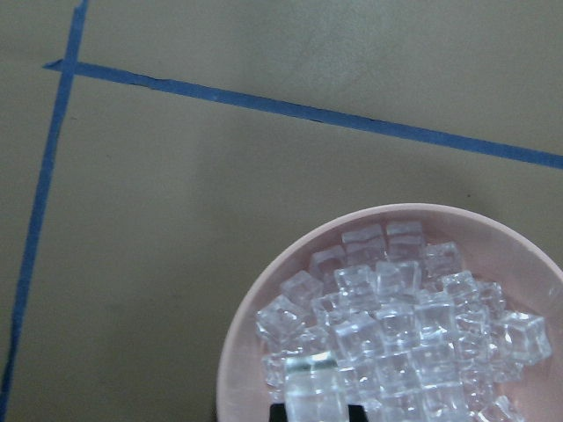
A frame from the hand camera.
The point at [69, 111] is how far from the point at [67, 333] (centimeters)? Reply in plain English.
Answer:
Taking depth into account, the point at [67, 333] and the point at [69, 111] are 16.9 cm apart.
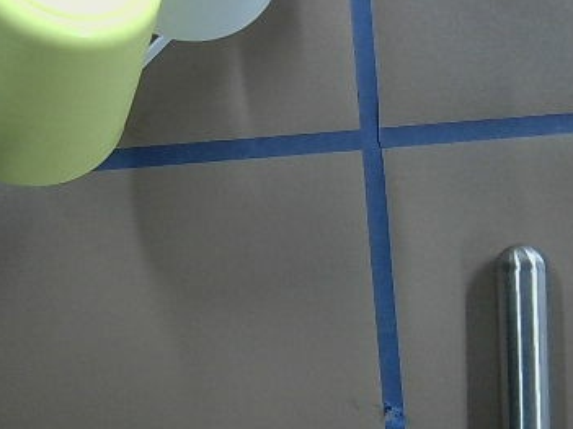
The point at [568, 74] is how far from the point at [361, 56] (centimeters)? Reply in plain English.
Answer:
Taking depth into account, the point at [361, 56] and the point at [568, 74] are 10.1 cm apart.
